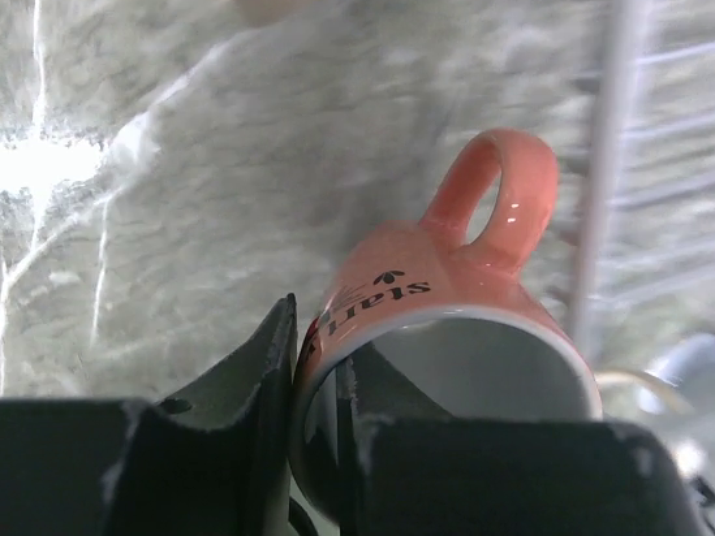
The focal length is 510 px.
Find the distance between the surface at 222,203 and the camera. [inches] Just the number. 7.0
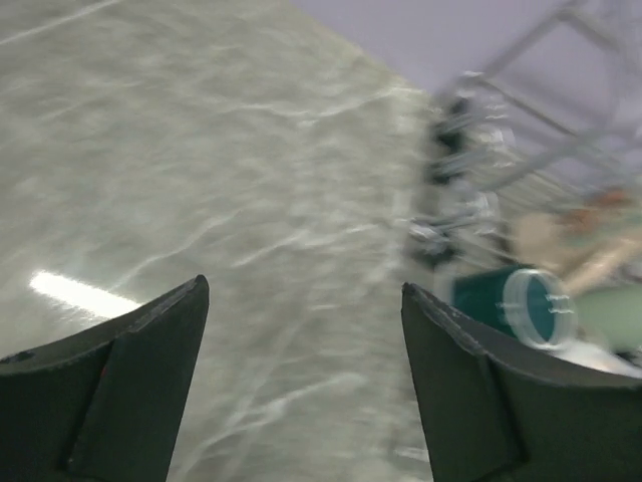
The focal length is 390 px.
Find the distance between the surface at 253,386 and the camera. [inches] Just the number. 13.7
